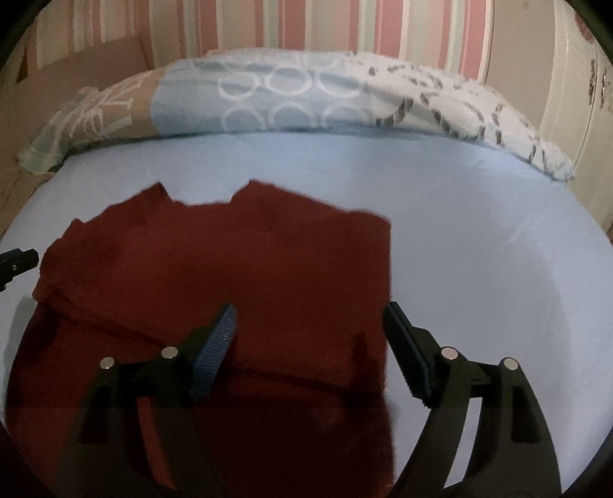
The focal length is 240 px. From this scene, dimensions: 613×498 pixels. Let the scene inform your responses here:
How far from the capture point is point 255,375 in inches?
5.18

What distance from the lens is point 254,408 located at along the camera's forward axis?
0.12m

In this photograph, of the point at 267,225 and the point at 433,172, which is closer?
the point at 267,225

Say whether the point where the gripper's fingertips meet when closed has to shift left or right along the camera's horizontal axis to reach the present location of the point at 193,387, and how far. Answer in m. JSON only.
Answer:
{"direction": "left", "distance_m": 0.039}

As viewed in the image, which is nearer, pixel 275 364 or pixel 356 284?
pixel 275 364

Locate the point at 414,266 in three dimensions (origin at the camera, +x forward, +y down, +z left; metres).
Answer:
(0.205, 0.020, -0.101)

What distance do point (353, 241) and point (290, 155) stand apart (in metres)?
0.21

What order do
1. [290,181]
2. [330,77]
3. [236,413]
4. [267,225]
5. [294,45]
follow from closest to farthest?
[236,413], [267,225], [290,181], [330,77], [294,45]

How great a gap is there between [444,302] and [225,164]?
34.2 cm

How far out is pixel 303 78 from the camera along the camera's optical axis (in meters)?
0.37

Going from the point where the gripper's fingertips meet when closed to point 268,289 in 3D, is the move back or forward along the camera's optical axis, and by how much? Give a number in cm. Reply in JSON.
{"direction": "forward", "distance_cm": 4.1}

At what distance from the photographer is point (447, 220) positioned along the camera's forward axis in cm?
24.8

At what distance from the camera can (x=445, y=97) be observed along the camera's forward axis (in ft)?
1.24

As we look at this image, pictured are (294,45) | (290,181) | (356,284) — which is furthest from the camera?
(294,45)

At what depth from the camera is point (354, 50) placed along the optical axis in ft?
3.10

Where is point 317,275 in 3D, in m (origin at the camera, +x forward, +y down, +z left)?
(0.181, 0.023, -0.009)

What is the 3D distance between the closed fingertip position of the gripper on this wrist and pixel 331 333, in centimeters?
3.4

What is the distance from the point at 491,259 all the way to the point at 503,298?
51 millimetres

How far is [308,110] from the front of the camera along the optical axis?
38.9 cm

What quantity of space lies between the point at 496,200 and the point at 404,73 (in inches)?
15.80

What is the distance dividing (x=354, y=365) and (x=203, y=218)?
203mm

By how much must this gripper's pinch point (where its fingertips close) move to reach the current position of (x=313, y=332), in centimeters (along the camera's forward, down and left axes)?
(2.1, 2.1, -0.4)

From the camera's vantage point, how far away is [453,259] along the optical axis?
0.21 m

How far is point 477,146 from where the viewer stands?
380mm

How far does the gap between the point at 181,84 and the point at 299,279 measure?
1.737 ft

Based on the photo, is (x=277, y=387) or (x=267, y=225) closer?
(x=277, y=387)

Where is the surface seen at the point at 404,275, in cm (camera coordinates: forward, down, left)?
(19.9, 2.7, -8.8)
